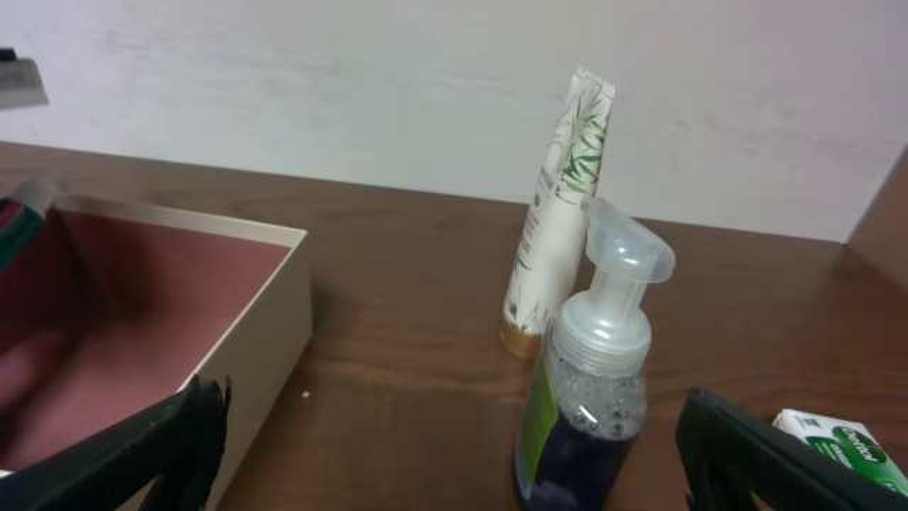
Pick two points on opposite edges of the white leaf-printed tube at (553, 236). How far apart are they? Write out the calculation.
Actual size ~ 20.4 cm
Endpoints: (521, 357), (596, 77)
Size in the image = sqrt((596 - 521)**2 + (357 - 77)**2) = 290 px
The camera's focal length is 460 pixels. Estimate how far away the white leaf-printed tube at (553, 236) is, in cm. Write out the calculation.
Distance = focal length * actual size / size in the image = 460 * 20.4 / 290 = 32.4 cm
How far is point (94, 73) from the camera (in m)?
0.547
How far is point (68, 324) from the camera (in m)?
0.333
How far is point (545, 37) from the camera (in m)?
0.506
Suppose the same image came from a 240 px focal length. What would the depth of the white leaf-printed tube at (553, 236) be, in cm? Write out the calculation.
Distance = focal length * actual size / size in the image = 240 * 20.4 / 290 = 16.9 cm
